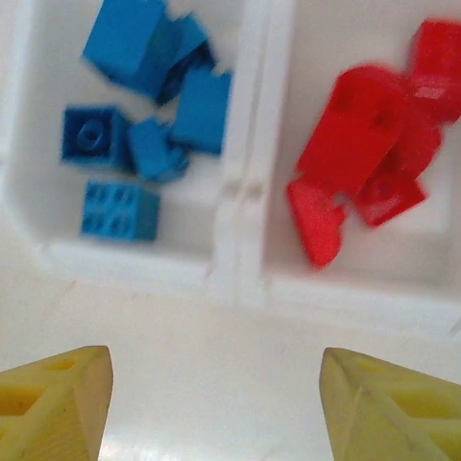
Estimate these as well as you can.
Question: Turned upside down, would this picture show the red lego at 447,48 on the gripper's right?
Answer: no

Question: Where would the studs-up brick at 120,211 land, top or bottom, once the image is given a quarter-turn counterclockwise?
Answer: bottom

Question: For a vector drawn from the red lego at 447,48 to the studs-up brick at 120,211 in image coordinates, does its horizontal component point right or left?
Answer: left

